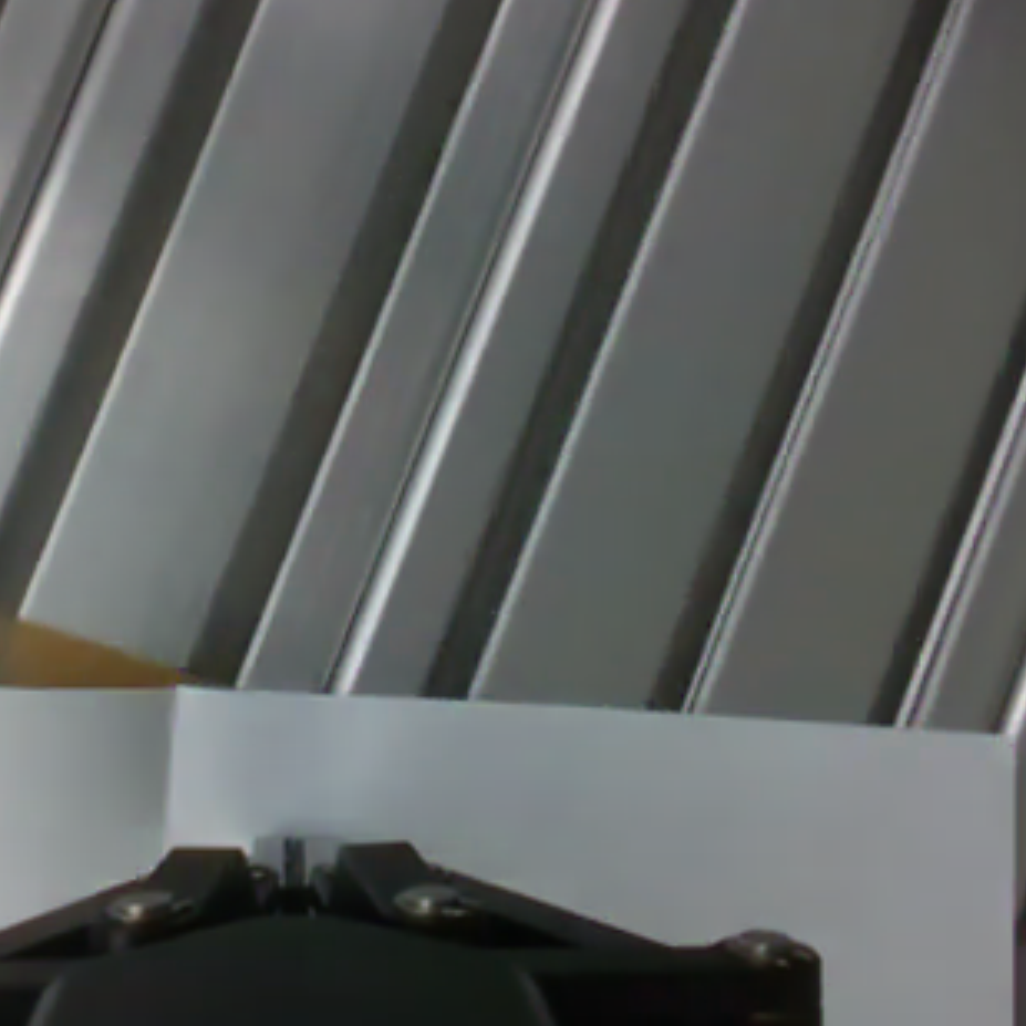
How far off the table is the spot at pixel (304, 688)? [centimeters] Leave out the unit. 0.0
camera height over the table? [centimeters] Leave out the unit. 26.4
